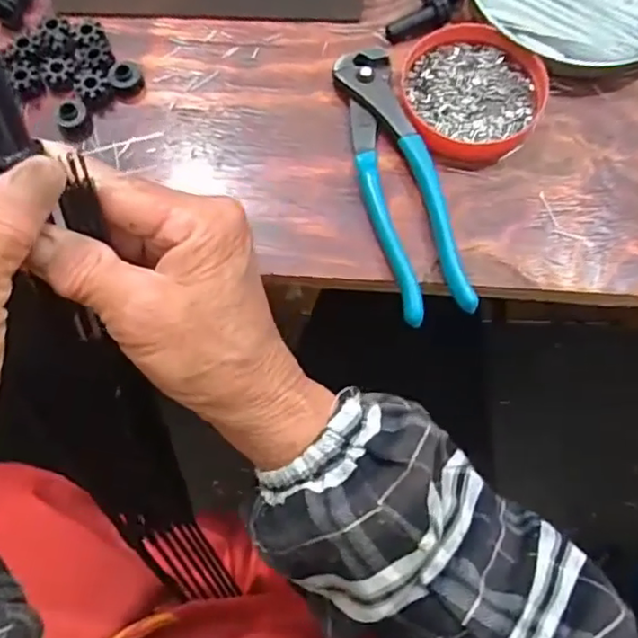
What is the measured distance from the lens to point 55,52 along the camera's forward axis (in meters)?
0.36

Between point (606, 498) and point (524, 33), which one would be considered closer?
point (524, 33)

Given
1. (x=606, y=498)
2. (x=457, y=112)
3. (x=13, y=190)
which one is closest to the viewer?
(x=13, y=190)

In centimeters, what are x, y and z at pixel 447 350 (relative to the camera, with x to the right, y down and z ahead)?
(10.2, 2.5, 48.8)

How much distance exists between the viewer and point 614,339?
1016 millimetres

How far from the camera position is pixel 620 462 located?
100.5 centimetres

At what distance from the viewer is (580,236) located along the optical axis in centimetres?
33.3

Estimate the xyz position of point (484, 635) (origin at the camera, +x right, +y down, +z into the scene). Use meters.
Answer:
(0.063, 0.121, 0.235)

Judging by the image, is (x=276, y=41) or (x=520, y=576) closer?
(x=520, y=576)

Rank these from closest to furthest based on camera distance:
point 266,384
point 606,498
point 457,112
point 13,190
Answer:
point 13,190, point 266,384, point 457,112, point 606,498

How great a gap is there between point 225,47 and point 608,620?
0.35 meters

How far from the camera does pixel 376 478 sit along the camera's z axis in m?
0.24

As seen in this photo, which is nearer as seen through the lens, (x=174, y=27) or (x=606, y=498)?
(x=174, y=27)

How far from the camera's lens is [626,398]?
1.00 meters

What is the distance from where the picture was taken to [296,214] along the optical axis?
34.1 cm

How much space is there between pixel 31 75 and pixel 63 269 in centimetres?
18.6

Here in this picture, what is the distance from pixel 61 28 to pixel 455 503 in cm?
34.1

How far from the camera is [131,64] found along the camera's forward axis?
0.36 meters

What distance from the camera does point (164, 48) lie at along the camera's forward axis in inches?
14.59

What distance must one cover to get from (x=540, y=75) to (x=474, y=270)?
0.12 metres

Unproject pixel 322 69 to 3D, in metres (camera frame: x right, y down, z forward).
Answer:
(0.002, -0.148, 0.366)

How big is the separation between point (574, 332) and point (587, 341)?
0.02 m

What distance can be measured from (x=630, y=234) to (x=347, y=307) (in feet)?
0.75
